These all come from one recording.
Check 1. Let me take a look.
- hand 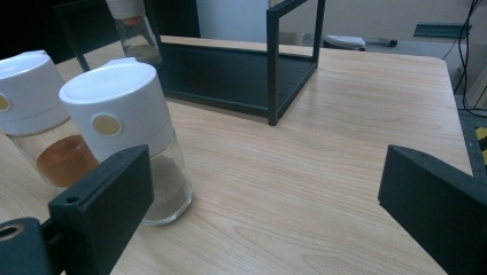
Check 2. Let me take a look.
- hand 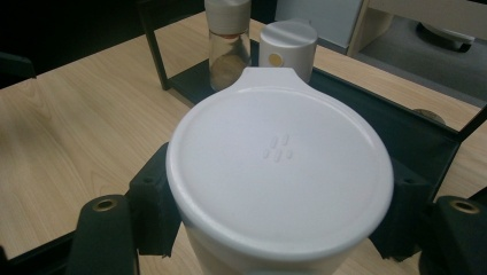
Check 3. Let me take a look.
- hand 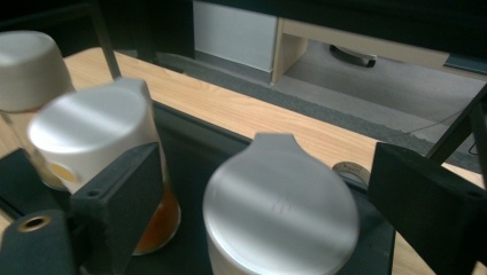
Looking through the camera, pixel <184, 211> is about 24 cm away.
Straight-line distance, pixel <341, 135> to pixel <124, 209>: 33 cm.
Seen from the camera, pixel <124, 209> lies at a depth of 7 cm.
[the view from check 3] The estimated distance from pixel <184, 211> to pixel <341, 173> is 18 cm.
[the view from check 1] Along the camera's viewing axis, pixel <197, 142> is 31 cm out.
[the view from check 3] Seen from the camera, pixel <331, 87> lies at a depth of 170 cm.
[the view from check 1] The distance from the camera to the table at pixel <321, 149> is 27 cm.
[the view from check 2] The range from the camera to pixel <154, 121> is 40 cm.
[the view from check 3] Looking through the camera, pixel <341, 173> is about 29 cm away.
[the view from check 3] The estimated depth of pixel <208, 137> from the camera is 32 cm.
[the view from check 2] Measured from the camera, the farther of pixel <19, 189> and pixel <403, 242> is pixel <19, 189>.
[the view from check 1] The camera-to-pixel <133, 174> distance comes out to 8 cm.
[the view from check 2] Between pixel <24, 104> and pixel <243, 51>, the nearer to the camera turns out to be pixel <243, 51>.
